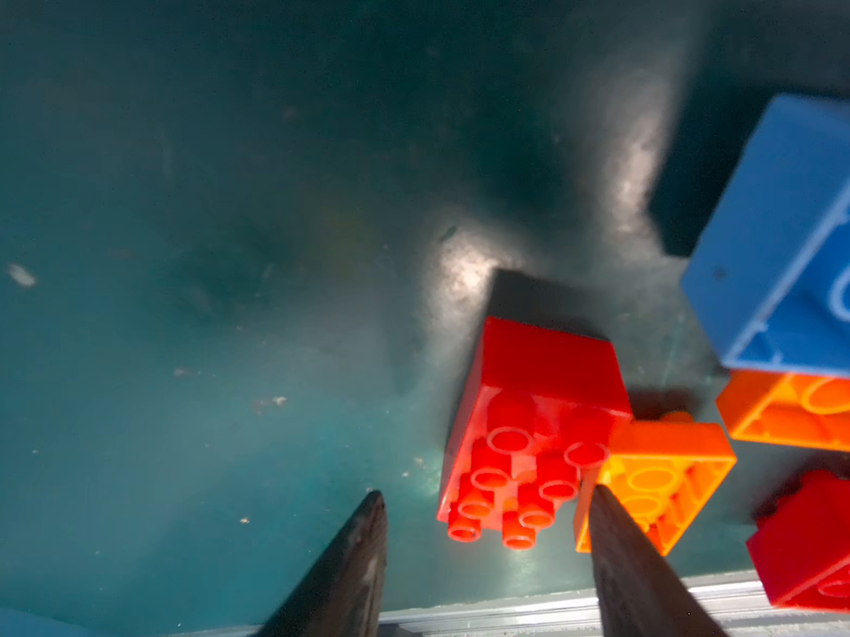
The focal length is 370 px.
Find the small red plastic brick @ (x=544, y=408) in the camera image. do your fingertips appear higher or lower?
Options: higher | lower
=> lower
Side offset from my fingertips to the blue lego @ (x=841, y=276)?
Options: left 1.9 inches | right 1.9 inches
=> right 1.9 inches
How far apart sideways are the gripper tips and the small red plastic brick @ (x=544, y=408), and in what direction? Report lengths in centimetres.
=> Right 1.4 centimetres.
